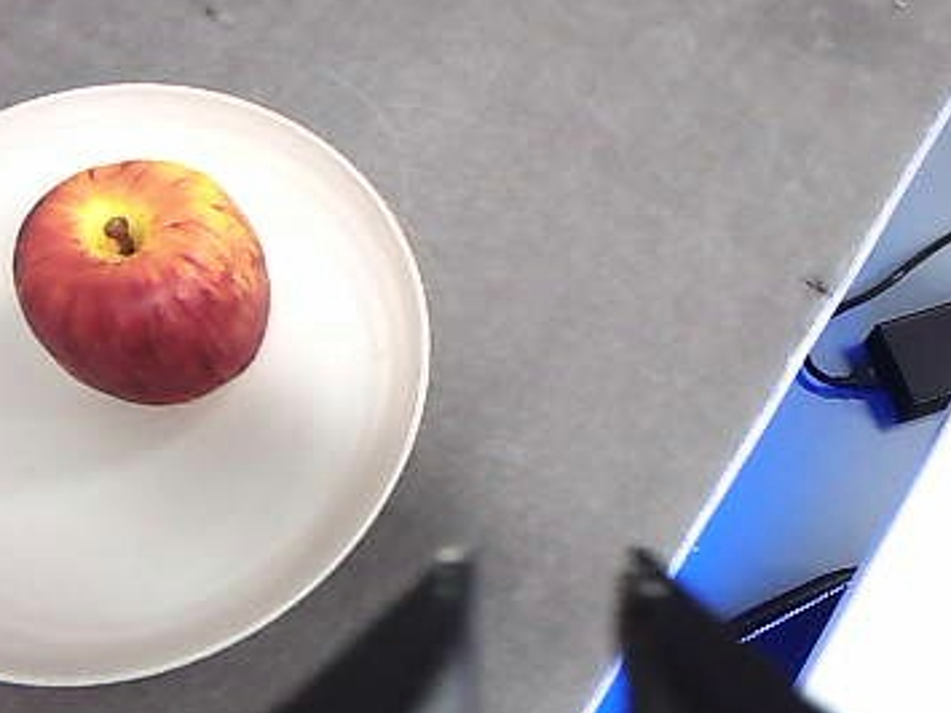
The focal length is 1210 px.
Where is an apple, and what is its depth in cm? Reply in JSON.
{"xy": [143, 288], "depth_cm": 33.0}
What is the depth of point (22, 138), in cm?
42.3
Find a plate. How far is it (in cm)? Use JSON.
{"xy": [36, 529], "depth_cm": 38.6}
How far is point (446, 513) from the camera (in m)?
0.395
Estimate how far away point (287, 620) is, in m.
0.381
